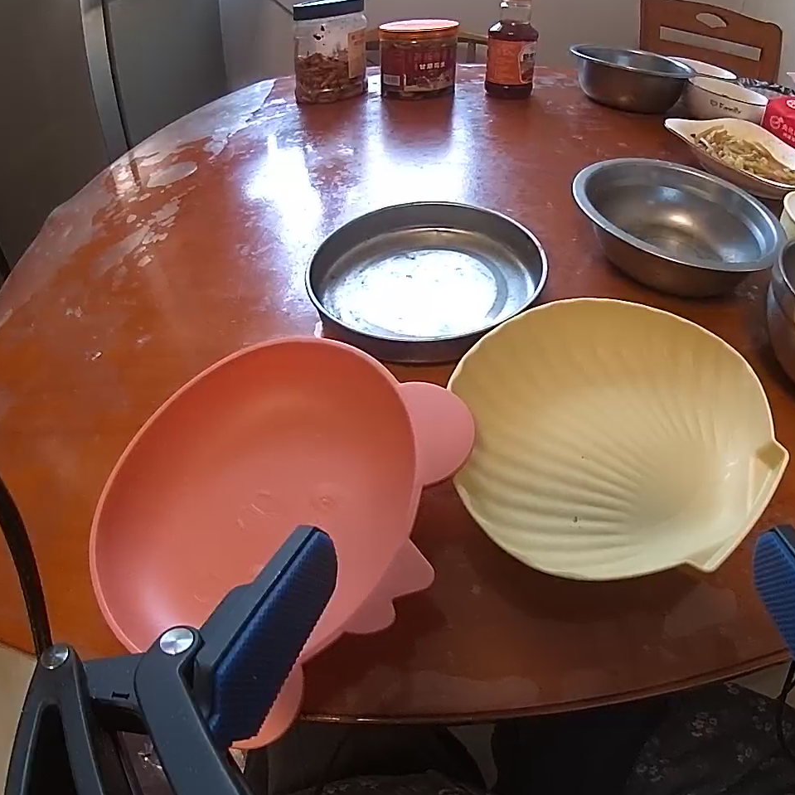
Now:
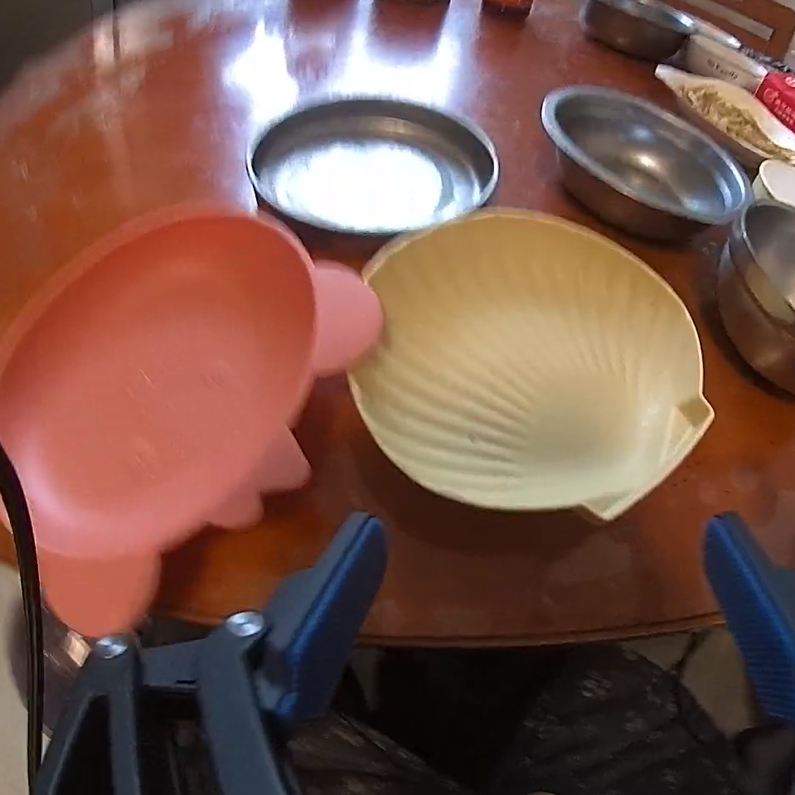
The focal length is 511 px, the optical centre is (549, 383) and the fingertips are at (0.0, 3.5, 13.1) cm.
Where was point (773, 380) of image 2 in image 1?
out of view
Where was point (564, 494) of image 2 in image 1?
[668, 555]
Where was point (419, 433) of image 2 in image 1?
[527, 523]
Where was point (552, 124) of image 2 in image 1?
[585, 203]
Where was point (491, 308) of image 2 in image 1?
[568, 396]
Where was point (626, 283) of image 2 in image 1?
[687, 348]
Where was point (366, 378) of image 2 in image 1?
[468, 480]
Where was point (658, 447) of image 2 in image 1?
[744, 495]
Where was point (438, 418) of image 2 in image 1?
[540, 506]
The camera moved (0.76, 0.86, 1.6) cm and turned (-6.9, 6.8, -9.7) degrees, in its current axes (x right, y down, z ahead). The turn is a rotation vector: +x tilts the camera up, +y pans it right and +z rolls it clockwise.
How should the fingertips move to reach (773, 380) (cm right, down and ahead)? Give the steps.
Match in image 1: out of view, so can't triangulate
Depth ≈ 24.5 cm
Right of the camera ≈ 11.5 cm
Down from the camera ≈ -0.1 cm
From the fingertips = (right, down, depth) - fingertips = (11.5, -0.1, 24.5) - (0.0, 3.5, 13.1) = (11.5, -3.6, 11.4) cm
Between the fingers? no
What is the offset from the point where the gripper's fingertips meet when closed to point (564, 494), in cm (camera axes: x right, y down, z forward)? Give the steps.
Match in image 1: (668, 555)
Lens distortion: too large to triangulate
Depth ≈ 17.7 cm
Right of the camera = (x - centre x) · depth / focal length = (564 - 549) · 17.7 / 511 = 0.5 cm
Down from the camera = (y - centre y) · depth / focal length = (494 - 383) · 17.7 / 511 = 3.8 cm
From the fingertips = (right, down, depth) - fingertips = (0.5, 3.8, 17.7) - (0.0, 3.5, 13.1) = (0.5, 0.3, 4.6) cm
Between the fingers? no
